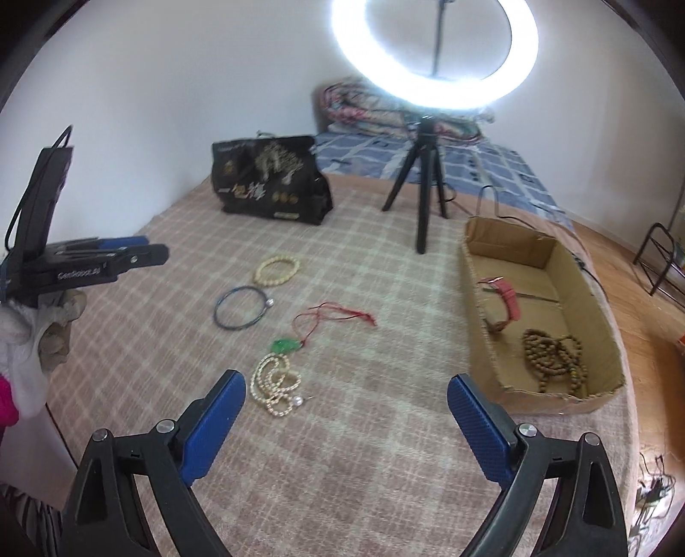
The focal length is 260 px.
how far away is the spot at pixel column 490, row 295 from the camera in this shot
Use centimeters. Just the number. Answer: 29.8
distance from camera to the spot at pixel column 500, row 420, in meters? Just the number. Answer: 0.070
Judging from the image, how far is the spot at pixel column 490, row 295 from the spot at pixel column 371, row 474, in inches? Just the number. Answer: 9.8
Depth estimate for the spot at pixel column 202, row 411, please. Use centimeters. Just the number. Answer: 7.5
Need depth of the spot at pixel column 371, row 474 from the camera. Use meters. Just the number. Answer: 0.173
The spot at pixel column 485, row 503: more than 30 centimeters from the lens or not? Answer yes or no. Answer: no
